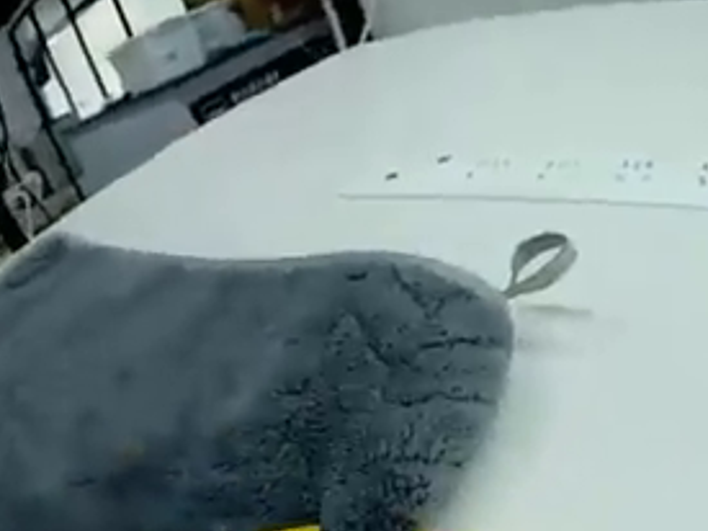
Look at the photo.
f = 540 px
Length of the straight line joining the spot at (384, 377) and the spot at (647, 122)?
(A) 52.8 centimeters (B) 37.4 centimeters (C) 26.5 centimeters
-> C
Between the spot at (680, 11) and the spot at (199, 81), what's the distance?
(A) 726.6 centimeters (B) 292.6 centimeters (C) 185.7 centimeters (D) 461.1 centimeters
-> C
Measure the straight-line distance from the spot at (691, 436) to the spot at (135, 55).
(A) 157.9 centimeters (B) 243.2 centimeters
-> B
